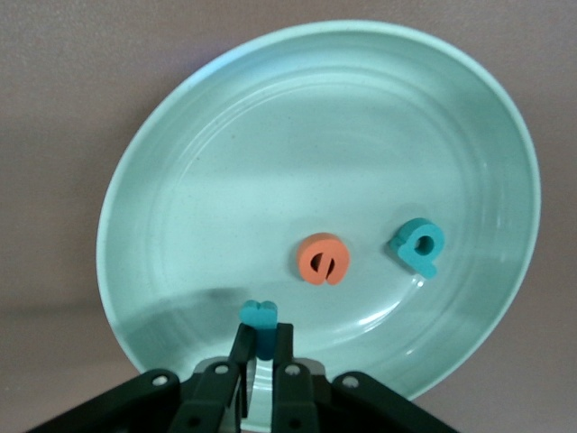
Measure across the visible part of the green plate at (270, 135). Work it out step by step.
Physical size ~ 18.8 cm
Opposite edges: (109, 185), (539, 224)
Apparent size = sqrt((539 - 109)**2 + (224 - 185)**2) = 432 px
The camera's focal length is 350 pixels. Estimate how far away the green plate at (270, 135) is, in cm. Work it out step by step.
Distance = focal length * physical size / apparent size = 350 * 18.8 / 432 = 15.2 cm
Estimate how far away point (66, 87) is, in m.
0.133
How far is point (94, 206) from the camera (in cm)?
15.2
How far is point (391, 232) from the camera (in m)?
0.178
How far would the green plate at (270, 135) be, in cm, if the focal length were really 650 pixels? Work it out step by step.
Distance = focal length * physical size / apparent size = 650 * 18.8 / 432 = 28.3 cm
